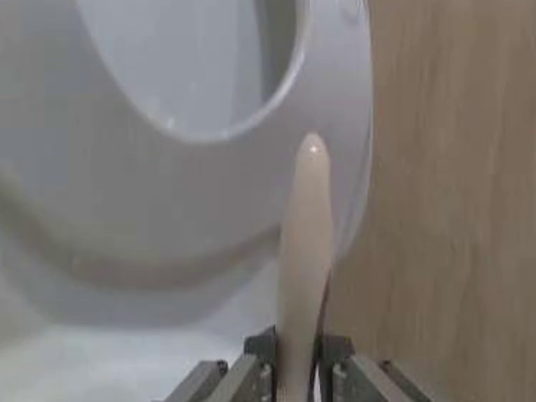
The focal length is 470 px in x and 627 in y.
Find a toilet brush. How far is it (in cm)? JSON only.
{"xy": [304, 242], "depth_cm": 20.0}
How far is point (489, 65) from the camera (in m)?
0.682
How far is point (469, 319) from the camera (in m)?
0.671
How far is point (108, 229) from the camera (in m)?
0.291
